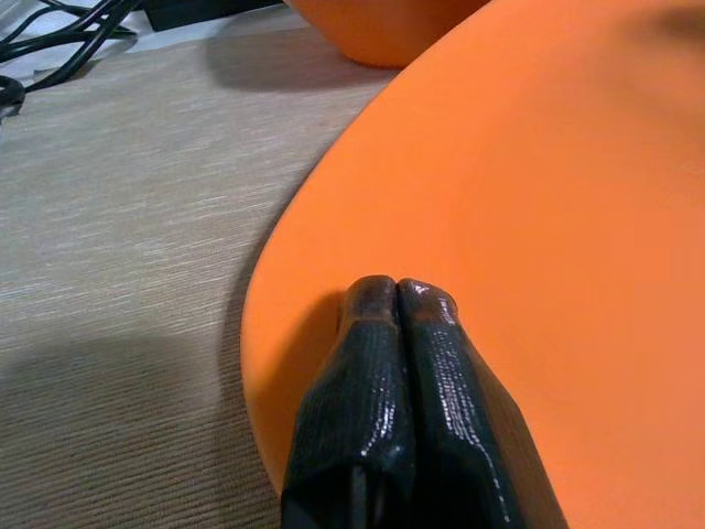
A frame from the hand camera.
Operator: what is distance of the spot at pixel <245, 177> to the camera
[centimeters]
Robot: 18.2 cm.
Operator: Depth check: is the spot at pixel <240, 148> in front of the spot at pixel <100, 434> from the camera's point of view? Reply YES or NO.
Robot: NO.
Operator: Could you check which is nearer to the camera, the spot at pixel <291, 104> or the spot at pixel <18, 498>?
Robot: The spot at pixel <18, 498>.
Operator: How far is the spot at pixel <54, 401> to the spot at pixel <18, 498>, in centimeters?
Robot: 2.4 cm.
Operator: Tell me how far into the scene the spot at pixel <54, 401> sits, measured from the camera. [centimeters]
Robot: 11.9 cm.
Operator: How far apart are the spot at pixel <245, 177> and the spot at pixel <100, 434> in real space, point to point, in centimeters?
Robot: 10.7 cm.
Operator: Measure the spot at pixel <291, 104> to the spot at pixel <271, 377>, straight line. [centimeters]
Robot: 16.1 cm.
Operator: The spot at pixel <271, 377> — depth, in centimeters?
Robot: 10.7 cm.
